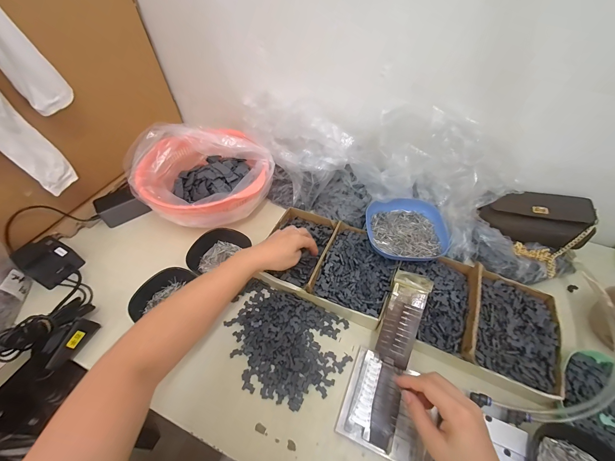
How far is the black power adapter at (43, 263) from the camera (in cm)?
51.7
